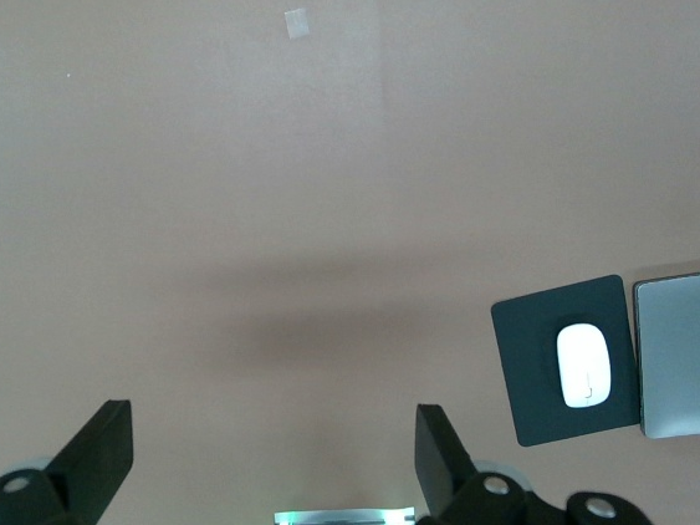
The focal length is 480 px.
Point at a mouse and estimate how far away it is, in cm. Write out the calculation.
Pixel: (582, 351)
Opposite edges: (560, 368), (609, 362)
Span in the image = √((609 - 560)² + (368 - 362)²) = 49 px
True span ≈ 6.0 cm
Distance from the camera = focal length · true span / span in the image = 480 · 6.0 / 49 = 58.8 cm
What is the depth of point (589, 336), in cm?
58.5
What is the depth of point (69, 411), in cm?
65.0
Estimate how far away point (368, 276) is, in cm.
59.6
